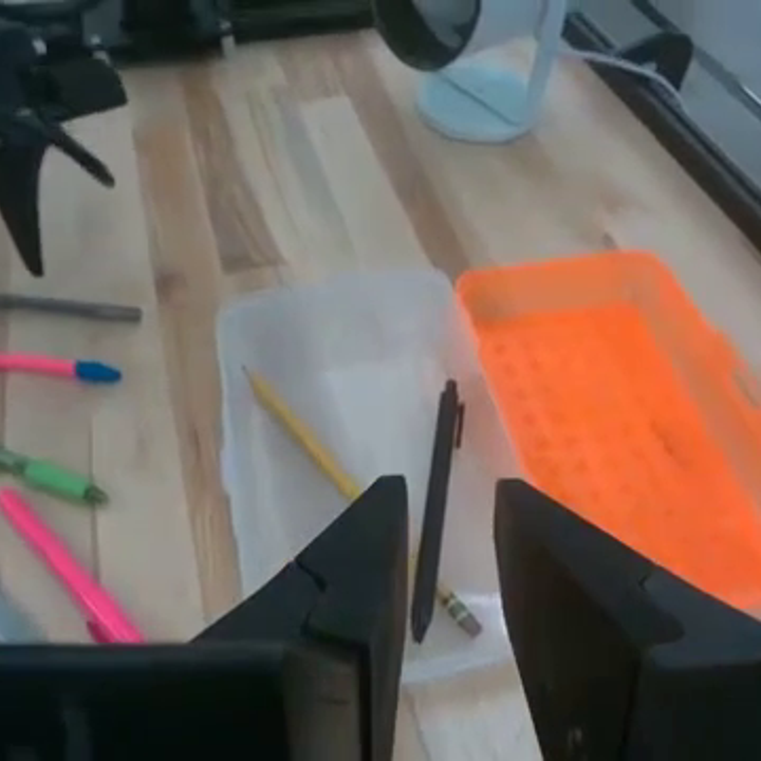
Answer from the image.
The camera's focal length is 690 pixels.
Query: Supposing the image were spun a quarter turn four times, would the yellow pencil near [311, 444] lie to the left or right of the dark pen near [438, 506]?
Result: left
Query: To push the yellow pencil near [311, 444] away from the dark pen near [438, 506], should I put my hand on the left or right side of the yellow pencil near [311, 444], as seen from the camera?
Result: right
